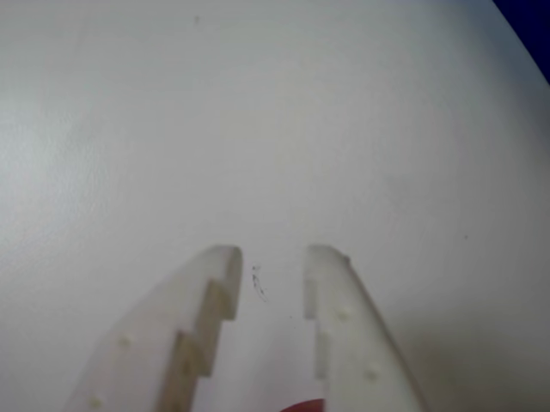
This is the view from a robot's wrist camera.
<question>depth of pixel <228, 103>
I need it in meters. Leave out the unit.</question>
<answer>0.249</answer>
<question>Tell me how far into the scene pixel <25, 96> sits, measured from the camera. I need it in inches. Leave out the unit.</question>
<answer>9.5</answer>
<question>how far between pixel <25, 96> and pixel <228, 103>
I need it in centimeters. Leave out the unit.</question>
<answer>24.0</answer>
